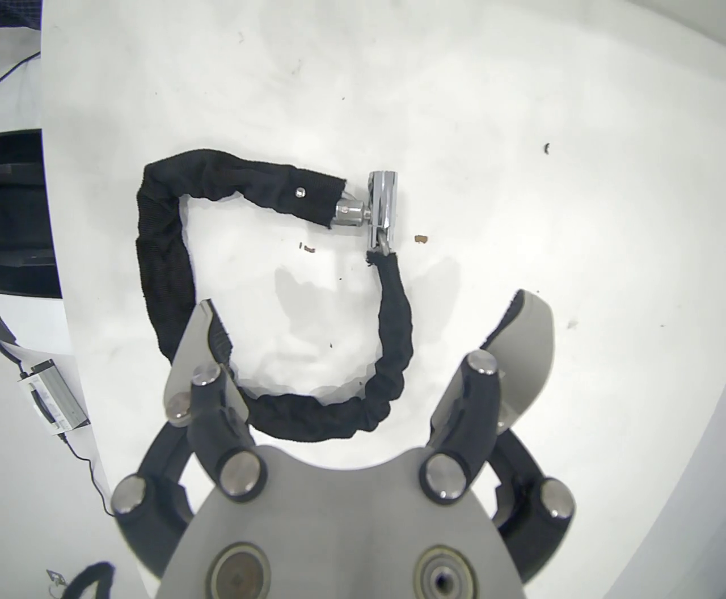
- viewer distance to the point at (x=77, y=483): 1.09 m.
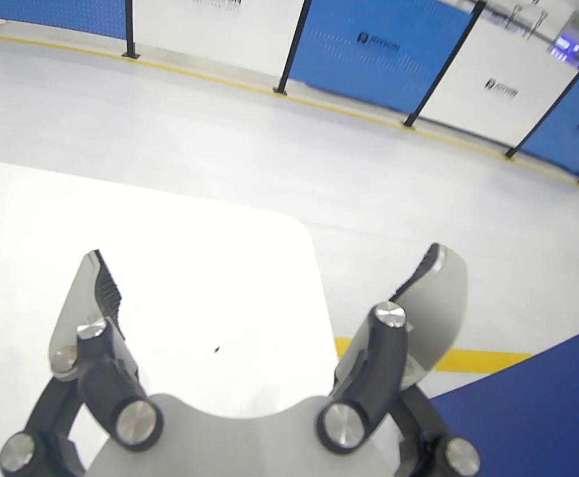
- viewer distance to the point at (x=433, y=101): 2.90 m.
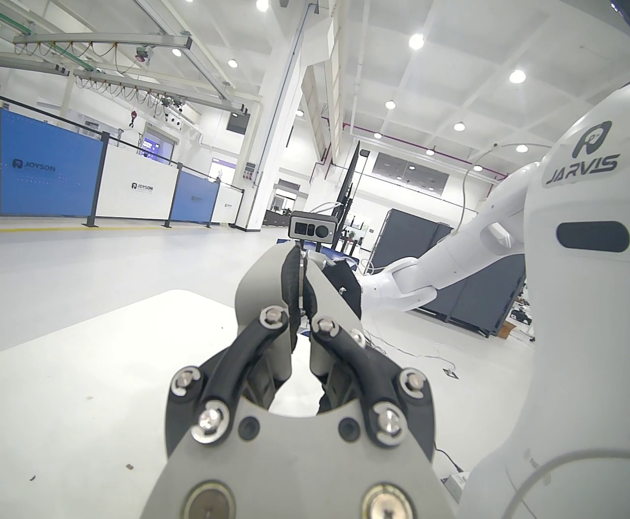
- viewer distance to the point at (x=261, y=118): 4.98 m.
